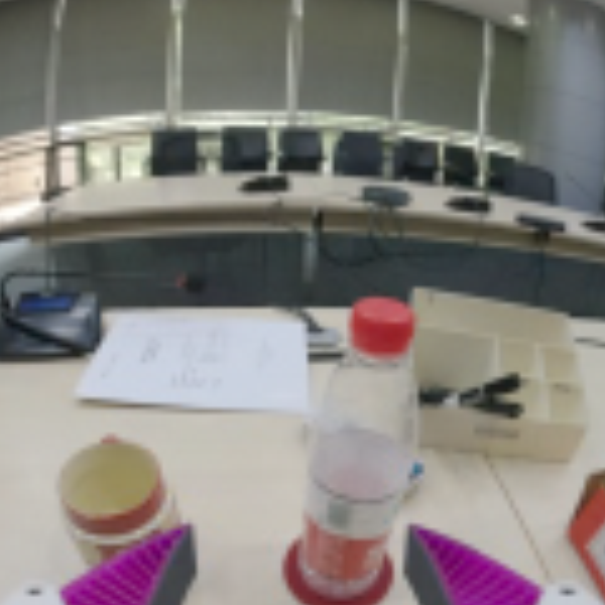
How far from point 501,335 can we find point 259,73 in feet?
15.88

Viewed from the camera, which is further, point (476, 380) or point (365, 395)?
point (476, 380)

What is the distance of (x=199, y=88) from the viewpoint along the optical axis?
4.38 m

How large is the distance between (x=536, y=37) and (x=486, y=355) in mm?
4589

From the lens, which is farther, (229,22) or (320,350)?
(229,22)

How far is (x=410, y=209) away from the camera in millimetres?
1737

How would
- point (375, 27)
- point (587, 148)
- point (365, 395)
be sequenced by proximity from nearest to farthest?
point (365, 395), point (587, 148), point (375, 27)

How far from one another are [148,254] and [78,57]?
359.5 cm

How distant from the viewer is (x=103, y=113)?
415.3 centimetres

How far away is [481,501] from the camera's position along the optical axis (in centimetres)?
37.9

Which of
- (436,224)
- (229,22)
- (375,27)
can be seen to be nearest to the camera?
(436,224)

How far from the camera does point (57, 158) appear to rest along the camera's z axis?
4.15 meters

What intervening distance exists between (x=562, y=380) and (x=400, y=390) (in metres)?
0.36

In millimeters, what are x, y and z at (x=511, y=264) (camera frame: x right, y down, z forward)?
(1043, -218, 2036)

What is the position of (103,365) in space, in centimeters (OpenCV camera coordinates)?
(-27.0, 7.8, 55.0)

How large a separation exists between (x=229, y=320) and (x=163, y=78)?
4.54m

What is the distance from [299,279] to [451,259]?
0.72 metres

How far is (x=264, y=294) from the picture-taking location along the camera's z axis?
2.12 metres

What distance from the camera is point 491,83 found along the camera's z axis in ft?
16.75

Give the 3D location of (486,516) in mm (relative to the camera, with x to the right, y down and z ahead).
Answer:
(179, 200, 360)

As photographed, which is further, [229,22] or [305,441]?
[229,22]

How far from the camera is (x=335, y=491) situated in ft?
0.73

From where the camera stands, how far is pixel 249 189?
1.84 m
